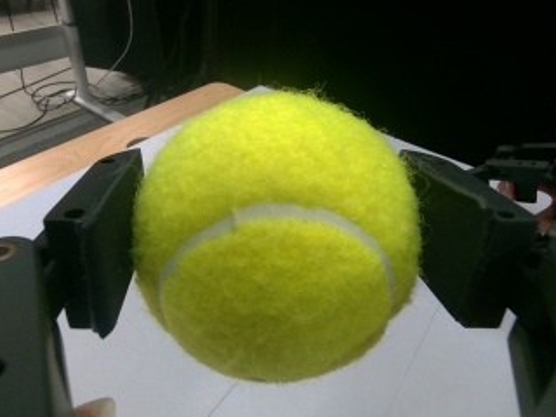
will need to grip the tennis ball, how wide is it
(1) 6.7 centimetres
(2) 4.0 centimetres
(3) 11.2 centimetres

(1) 6.7 centimetres

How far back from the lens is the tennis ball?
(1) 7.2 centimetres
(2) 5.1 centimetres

(1) 7.2 centimetres

